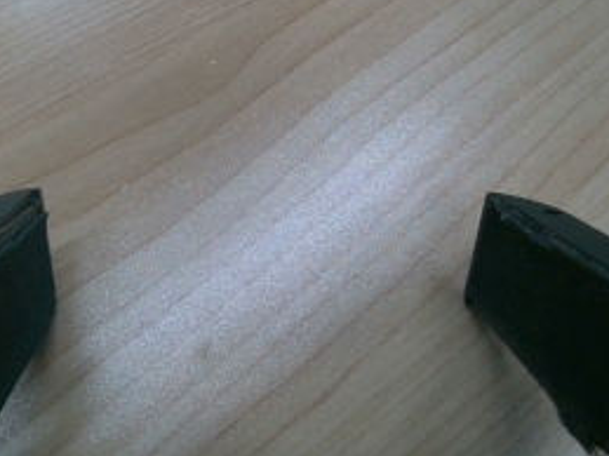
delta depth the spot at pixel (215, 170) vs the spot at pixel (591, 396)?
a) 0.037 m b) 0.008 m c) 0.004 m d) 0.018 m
a
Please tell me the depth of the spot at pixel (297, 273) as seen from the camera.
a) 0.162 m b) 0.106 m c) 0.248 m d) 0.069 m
b
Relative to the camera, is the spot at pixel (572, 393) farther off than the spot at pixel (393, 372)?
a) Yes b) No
b
